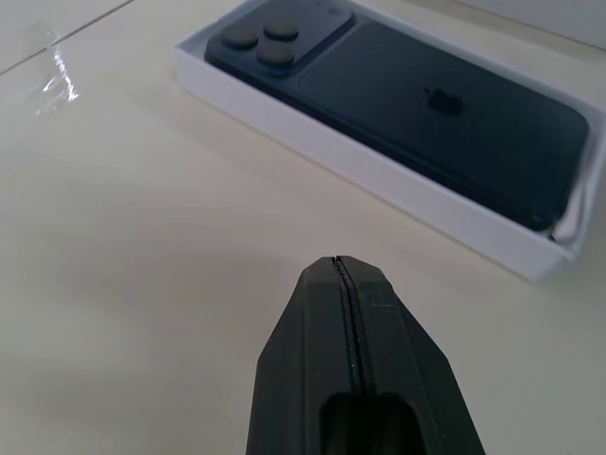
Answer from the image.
If you measured straight from pixel (361, 178) to the box wall located at (380, 172) with a ruler, what would you get? Tell me briefly.
=> About 0.4 in.
I'd like the distance from the camera to pixel (538, 218). Tell me briefly.
=> 5.6 in or so.
Depth to the box wall located at (380, 172), please. Tell me briefly.
=> I'd say 6.3 in.
What's the camera's distance to pixel (393, 297)? Tell me briefly.
=> The camera is 2.9 in from pixel (393, 297).
What's the distance from my viewpoint to the phone located at (431, 101)? Tell me briefly.
=> About 6.8 in.
